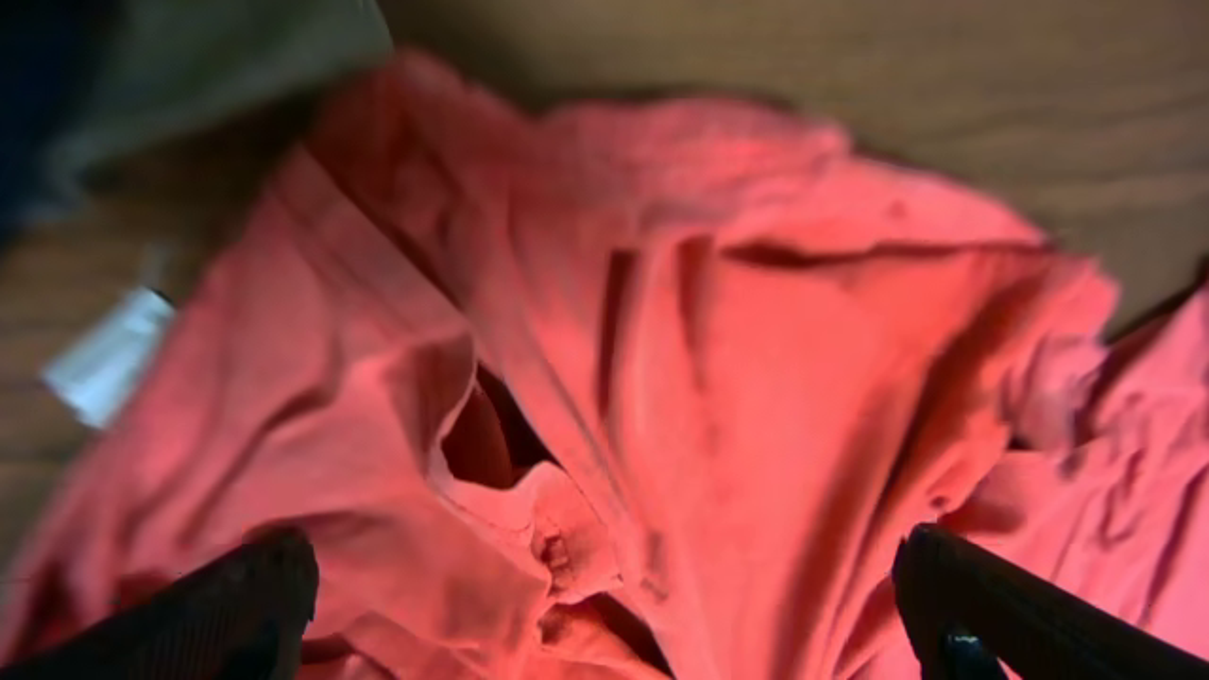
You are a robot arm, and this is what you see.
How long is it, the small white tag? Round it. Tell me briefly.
Approximately 3 cm.
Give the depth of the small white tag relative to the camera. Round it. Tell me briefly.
Estimated at 16 cm.
